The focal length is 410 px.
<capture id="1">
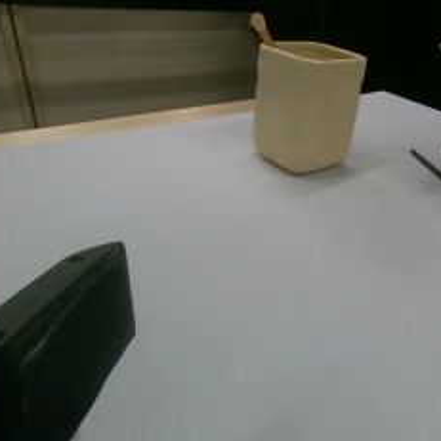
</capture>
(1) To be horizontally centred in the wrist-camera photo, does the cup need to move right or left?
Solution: left
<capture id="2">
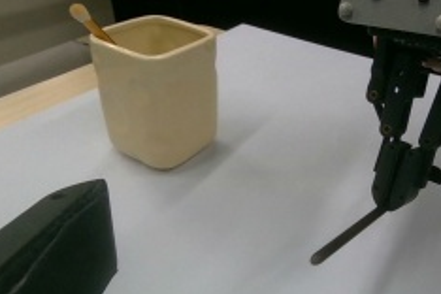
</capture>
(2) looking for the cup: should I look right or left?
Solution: left
